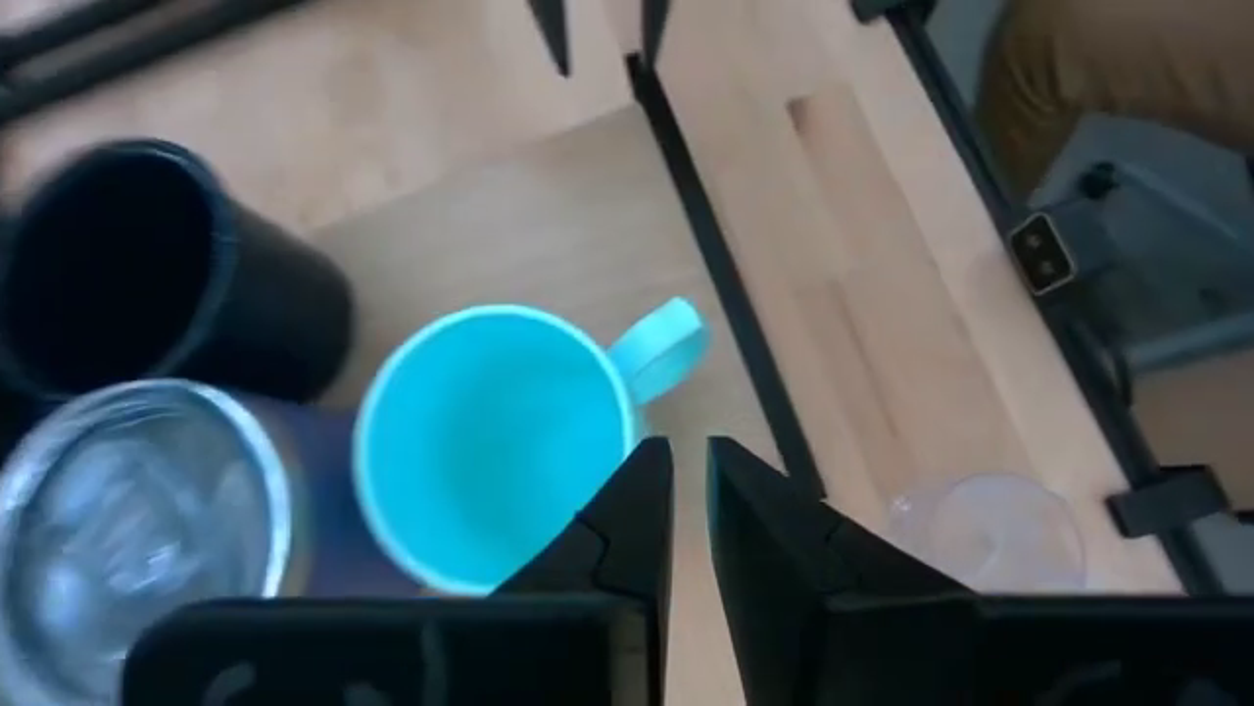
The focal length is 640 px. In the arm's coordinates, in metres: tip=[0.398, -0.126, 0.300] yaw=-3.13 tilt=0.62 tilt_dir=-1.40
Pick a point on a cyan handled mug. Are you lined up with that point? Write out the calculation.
Cyan handled mug: at (502, 410)
Going straight down, the gripper lands at: (705, 510)
Offset right in the image ≈ -0.067 m
Offset up in the image ≈ 0.029 m
Image right, in the arm's axes = (cos(yaw), sin(yaw)) = (cos(-3.13), sin(-3.13)) = (-1.000, -0.012)
Image up, in the arm's axes = (-sin(yaw), cos(yaw)) = (0.012, -1.000)
Move = offset right × image right + offset up × image up = -0.067 × (-1.000, -0.012) + 0.029 × (0.012, -1.000) = (0.067, -0.028) m
New position = tip + move = (0.398, -0.126) + (0.067, -0.028) = (0.465, -0.154) m
Length of the move = √(0.067² + (-0.028)²) = 0.073 m
Lined up (within 0.02 m)? 0.073 ≥ 0.02, so no
